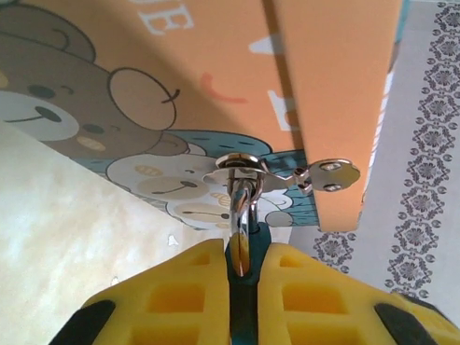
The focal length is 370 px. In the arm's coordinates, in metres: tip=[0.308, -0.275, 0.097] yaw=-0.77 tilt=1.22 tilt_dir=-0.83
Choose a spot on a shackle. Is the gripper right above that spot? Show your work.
Shackle: at (240, 209)
Spot straight below the gripper: (7, 190)
Gap right in the picture ≈ 0.000 m
Gap up in the picture ≈ 0.018 m, ignoring height (the point only appears below the landing spot because of the viewpoint)
Picture right, in the arm's axes = (cos(yaw), sin(yaw)) = (cos(-0.77), sin(-0.77)) = (0.718, -0.696)
Picture up, in the arm's axes = (-sin(yaw), cos(yaw)) = (0.696, 0.718)
Move = gap right · picture right + gap up · picture up = 0.000 · (0.718, -0.696) + 0.018 · (0.696, 0.718) = (0.013, 0.013) m
Target = tip + move = (0.308, -0.275) + (0.013, 0.013) = (0.321, -0.262) m
Distance to move = √(0.013² + 0.013²) = 0.018 m
Lined up (within 0.02 m)? 0.018 < 0.02, so yes
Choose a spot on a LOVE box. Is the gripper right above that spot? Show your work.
LOVE box: at (341, 43)
Spot straight below the gripper: (7, 190)
Gap right in the picture ≈ -0.008 m, ignoring height (the point only appears right of the landing spot because of the viewpoint)
Gap up in the picture ≈ 0.062 m
Picture right, in the arm's axes = (cos(yaw), sin(yaw)) = (cos(-0.77), sin(-0.77)) = (0.718, -0.696)
Picture up, in the arm's axes = (-sin(yaw), cos(yaw)) = (0.696, 0.718)
Move = gap right · picture right + gap up · picture up = -0.008 · (0.718, -0.696) + 0.062 · (0.696, 0.718) = (0.037, 0.050) m
Target = tip + move = (0.308, -0.275) + (0.037, 0.050) = (0.345, -0.225) m
Distance to move = √(0.037² + 0.050²) = 0.062 m
Lined up (within 0.02 m)? 0.062 ≥ 0.02, so no
